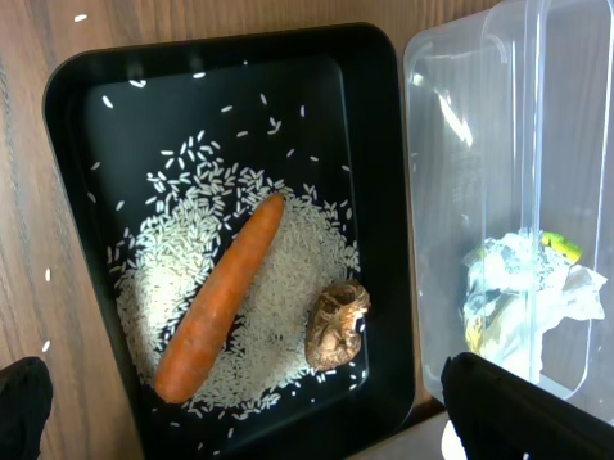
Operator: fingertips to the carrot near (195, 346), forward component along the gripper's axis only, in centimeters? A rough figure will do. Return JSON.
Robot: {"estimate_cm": 11}
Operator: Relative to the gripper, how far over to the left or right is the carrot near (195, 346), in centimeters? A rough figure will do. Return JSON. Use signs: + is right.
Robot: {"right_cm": -3}
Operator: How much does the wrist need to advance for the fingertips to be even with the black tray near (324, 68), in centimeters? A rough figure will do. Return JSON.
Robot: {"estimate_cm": 20}
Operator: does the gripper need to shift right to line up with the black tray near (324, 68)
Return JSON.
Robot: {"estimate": true}
